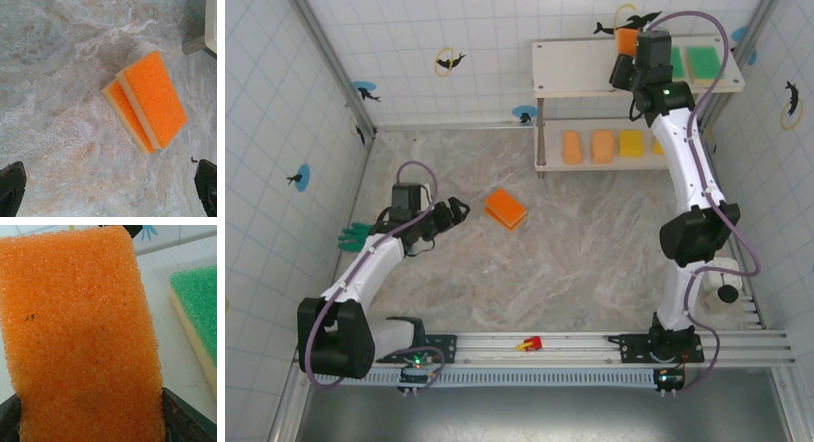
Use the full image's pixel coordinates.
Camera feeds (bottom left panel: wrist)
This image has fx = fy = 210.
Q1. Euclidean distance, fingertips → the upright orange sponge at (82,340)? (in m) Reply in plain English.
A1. Measured from the fingertips, the upright orange sponge at (82,340) is 0.029 m away.

